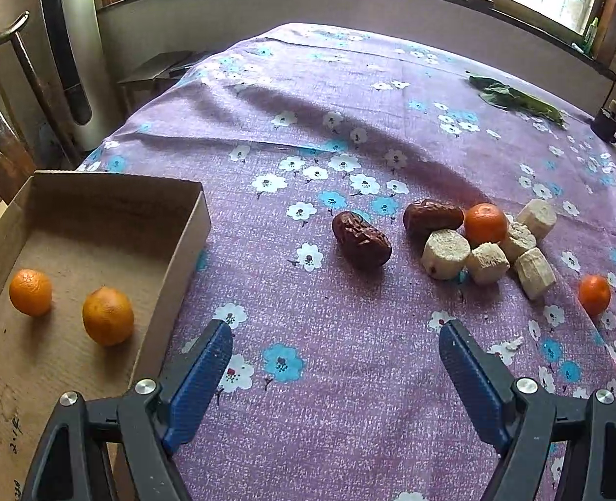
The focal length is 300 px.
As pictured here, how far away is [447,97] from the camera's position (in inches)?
14.37

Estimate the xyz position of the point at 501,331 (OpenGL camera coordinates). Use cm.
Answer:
(12.7, -5.6, -16.7)

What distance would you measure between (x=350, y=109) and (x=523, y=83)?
464mm

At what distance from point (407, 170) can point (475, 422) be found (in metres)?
0.225

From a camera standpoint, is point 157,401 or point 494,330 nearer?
point 157,401

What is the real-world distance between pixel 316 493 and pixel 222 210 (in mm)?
203

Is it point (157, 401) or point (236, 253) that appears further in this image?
point (236, 253)

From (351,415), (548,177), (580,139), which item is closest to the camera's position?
(351,415)

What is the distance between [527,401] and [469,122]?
0.370 m

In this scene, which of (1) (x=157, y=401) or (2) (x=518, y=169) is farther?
(2) (x=518, y=169)

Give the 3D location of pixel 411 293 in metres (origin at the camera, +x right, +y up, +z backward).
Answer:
(0.067, -0.028, -0.188)

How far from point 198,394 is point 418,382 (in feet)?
0.412

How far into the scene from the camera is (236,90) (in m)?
0.335

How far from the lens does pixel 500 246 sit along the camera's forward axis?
197 millimetres

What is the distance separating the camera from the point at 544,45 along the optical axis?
721 mm

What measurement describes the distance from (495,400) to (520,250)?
0.168 meters

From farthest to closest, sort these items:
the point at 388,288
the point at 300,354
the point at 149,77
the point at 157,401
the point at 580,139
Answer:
the point at 149,77 > the point at 580,139 > the point at 388,288 > the point at 300,354 > the point at 157,401

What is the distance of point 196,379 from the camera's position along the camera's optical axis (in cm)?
8.3

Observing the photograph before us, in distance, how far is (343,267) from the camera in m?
0.202

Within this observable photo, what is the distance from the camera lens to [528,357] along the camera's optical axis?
0.149m

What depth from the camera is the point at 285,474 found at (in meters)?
0.127

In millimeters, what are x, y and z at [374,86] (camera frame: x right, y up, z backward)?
(88, 225, -366)

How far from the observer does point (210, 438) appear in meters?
0.137
